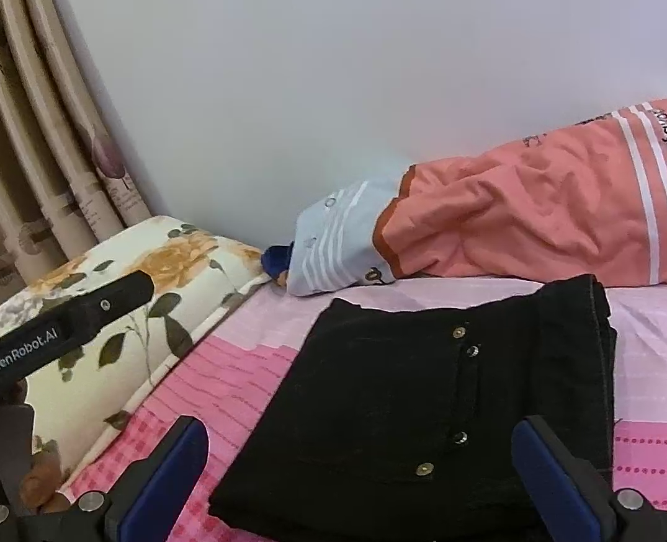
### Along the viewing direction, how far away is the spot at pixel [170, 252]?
Around 0.592 metres

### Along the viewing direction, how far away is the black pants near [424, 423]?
Around 0.201 metres

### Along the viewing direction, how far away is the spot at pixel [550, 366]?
Around 0.176 metres

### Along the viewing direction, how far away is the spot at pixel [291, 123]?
Around 0.574 metres

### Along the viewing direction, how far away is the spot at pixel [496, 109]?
Around 0.398 metres

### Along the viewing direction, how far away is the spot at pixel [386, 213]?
Around 0.421 metres

